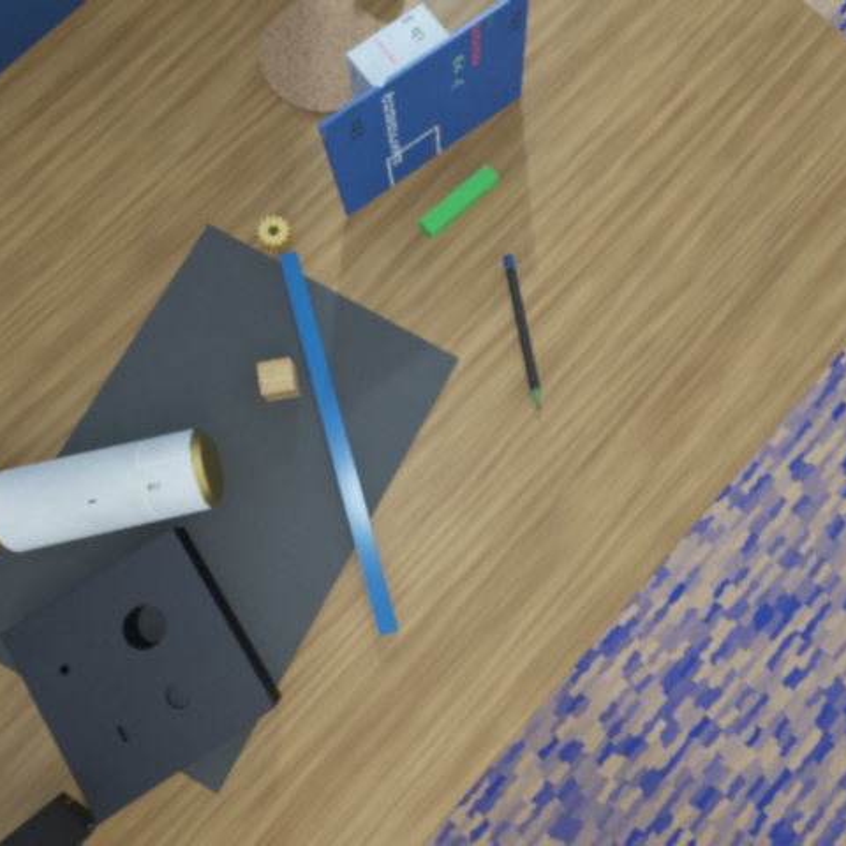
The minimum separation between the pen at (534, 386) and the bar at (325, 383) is 13.6 cm.
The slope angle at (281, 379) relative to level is 1 deg.
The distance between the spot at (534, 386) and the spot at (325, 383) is 14.9 cm.
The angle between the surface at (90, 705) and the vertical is 90 deg.
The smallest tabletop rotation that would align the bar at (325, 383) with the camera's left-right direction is 74 deg.
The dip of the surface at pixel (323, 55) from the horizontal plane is 0 deg.
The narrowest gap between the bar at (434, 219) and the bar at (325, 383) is 9.3 cm.
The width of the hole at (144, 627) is 2.8 cm.
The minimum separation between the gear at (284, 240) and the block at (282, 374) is 8.8 cm.
